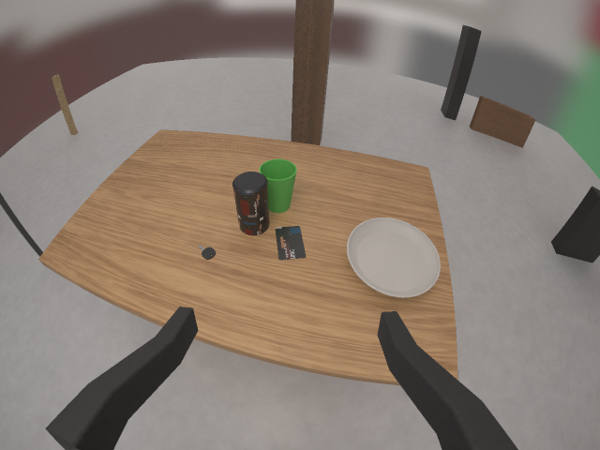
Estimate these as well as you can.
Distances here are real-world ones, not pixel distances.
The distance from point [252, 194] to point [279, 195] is 9.7 centimeters.
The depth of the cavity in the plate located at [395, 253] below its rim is 1.9 centimeters.
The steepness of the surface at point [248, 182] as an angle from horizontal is 0 deg.
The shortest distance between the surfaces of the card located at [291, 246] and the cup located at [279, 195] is 4.4 centimeters.
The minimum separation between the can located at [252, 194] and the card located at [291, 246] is 1.4 centimeters.
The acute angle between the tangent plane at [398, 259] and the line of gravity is 90 deg.
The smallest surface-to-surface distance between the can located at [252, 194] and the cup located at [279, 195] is 1.1 centimeters.
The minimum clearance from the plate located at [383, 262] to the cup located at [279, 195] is 15.3 centimeters.
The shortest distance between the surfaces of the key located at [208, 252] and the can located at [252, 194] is 7.1 centimeters.
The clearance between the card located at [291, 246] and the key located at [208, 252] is 12.5 centimeters.
